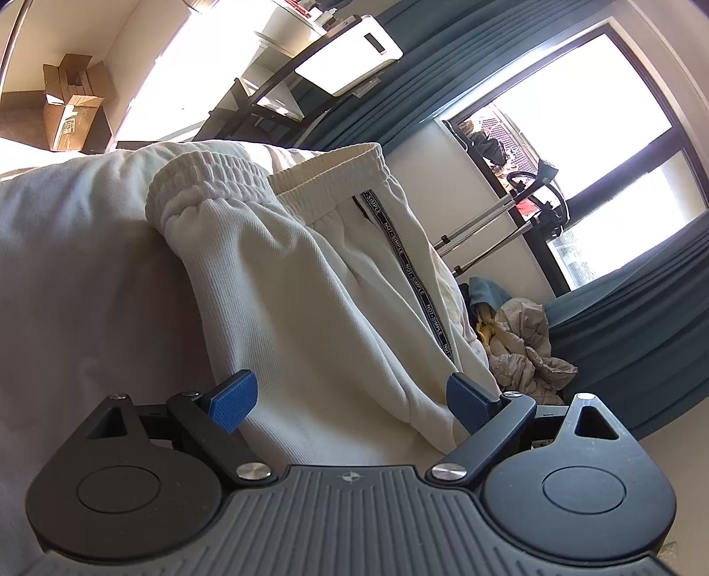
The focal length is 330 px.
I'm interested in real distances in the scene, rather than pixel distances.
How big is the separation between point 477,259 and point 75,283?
1409mm

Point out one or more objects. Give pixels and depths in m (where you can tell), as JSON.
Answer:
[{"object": "elastic waistband", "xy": [208, 177], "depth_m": 0.158}, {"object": "cardboard box", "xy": [73, 106]}]

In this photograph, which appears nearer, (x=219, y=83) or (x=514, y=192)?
(x=219, y=83)

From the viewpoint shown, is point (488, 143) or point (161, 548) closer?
point (161, 548)

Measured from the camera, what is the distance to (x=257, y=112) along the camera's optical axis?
1.11 metres

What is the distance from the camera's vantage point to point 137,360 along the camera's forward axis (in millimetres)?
151

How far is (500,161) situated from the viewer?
1.72 metres

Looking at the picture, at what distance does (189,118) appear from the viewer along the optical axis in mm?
945

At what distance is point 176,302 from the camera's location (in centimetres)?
18.3

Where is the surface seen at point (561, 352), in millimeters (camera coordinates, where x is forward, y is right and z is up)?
(1562, 1167, -311)

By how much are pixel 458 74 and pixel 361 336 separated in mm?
1708

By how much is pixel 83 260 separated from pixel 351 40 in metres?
1.15

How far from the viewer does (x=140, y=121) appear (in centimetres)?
79.3

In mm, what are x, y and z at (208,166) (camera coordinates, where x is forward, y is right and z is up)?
(159, -77, 71)

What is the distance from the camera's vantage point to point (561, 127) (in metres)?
1.45

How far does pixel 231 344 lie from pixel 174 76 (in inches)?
39.18

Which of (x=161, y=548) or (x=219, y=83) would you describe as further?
(x=219, y=83)

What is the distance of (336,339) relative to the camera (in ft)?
0.69
